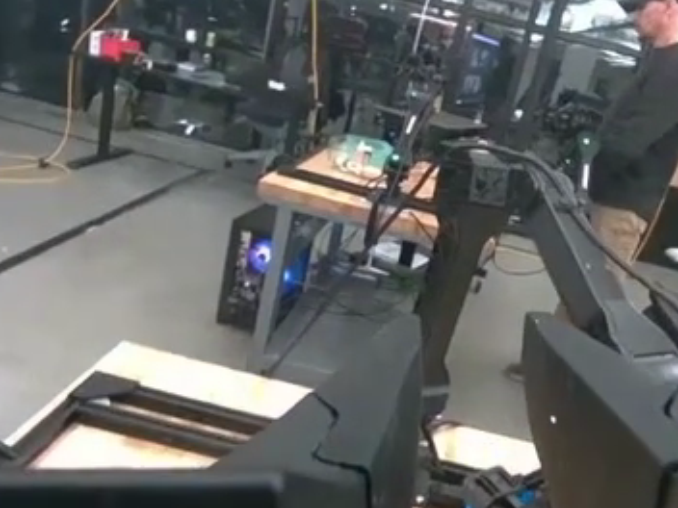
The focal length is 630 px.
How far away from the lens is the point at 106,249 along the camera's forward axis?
11.680ft

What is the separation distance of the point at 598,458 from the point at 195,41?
528.0 centimetres

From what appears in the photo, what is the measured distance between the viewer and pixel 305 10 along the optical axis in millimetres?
4577

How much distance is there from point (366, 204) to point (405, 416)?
1.95 meters

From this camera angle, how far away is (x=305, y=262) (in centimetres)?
285.9

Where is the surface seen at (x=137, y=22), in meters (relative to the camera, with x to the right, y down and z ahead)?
(-1.553, -1.816, 5.027)

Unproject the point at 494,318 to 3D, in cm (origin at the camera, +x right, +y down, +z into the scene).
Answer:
(87.5, 36.3, 344.7)

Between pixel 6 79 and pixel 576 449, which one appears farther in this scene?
pixel 6 79

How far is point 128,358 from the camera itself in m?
0.93

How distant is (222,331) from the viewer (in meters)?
2.91

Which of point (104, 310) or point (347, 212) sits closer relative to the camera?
point (347, 212)

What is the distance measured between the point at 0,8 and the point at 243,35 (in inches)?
80.25

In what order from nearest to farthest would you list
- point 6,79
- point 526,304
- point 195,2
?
point 526,304
point 195,2
point 6,79

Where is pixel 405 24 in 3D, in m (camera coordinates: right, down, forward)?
(0.476, -1.640, 4.359)

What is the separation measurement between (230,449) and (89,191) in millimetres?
3880

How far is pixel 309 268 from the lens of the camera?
2.94 metres

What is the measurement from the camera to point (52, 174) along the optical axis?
14.788ft

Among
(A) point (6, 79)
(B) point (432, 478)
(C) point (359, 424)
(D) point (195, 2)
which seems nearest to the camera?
(C) point (359, 424)

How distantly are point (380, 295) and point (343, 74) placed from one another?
79.33 inches

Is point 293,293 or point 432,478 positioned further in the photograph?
point 293,293

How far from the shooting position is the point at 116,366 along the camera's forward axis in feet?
2.98

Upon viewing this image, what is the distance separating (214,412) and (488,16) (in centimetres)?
348.5

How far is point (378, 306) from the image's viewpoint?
3.13m
